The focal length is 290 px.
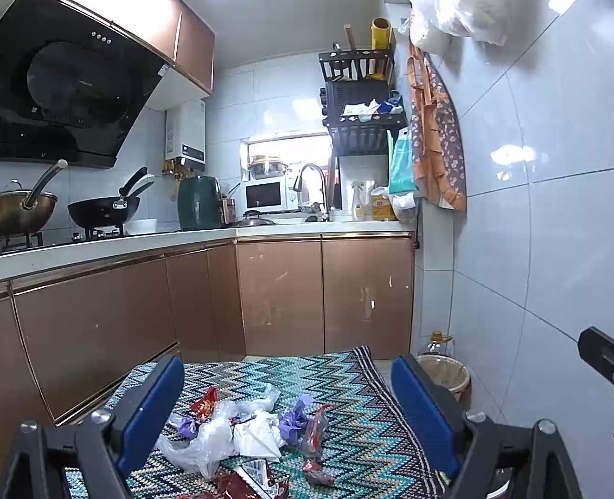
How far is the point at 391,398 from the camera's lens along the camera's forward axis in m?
0.469

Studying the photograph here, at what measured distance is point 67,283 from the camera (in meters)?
0.476

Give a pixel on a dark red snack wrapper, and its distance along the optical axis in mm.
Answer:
[253, 487], 243 mm

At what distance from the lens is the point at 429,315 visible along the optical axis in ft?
3.825

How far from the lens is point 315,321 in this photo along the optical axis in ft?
4.721

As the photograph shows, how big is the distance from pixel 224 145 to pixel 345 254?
134.0 centimetres

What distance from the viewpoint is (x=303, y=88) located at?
6.329 ft

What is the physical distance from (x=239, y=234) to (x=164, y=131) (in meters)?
0.970

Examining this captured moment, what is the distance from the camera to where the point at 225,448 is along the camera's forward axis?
0.320 meters

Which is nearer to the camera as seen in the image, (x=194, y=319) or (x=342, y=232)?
(x=194, y=319)

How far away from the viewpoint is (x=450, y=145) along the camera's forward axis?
3.037 feet

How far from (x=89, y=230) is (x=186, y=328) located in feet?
1.789

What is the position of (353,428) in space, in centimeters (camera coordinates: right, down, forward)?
(8.3, 29.5, 40.4)

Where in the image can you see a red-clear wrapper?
(316, 433)

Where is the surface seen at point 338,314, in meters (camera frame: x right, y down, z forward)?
(0.161, 0.325, 1.416)

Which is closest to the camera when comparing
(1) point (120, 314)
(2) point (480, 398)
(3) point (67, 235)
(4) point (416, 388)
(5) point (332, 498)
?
(4) point (416, 388)

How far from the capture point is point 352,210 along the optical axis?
1.877 meters

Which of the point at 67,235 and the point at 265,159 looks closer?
the point at 67,235

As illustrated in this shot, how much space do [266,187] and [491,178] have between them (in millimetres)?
1527
